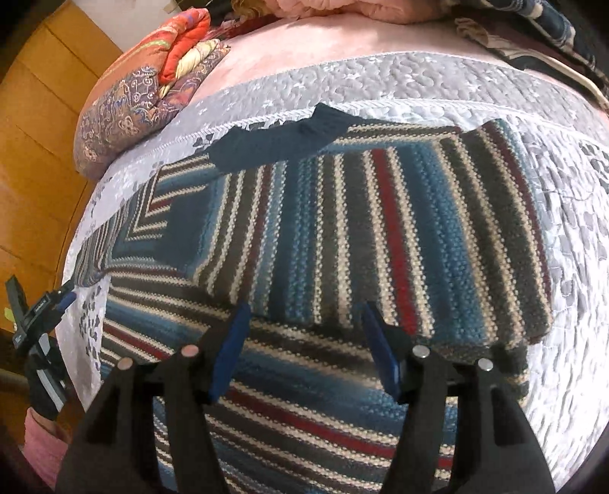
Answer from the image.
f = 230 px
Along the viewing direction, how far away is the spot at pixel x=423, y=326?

13.1 cm

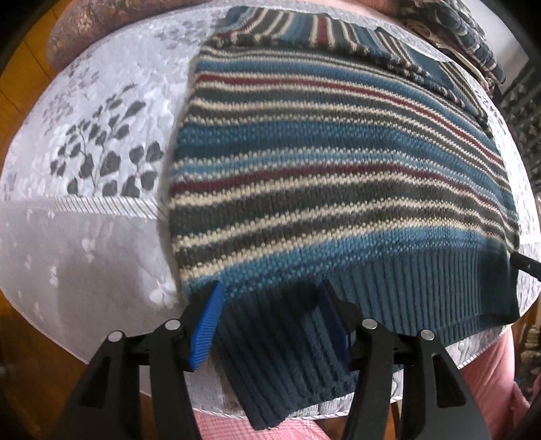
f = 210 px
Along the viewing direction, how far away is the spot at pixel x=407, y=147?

15.9 cm

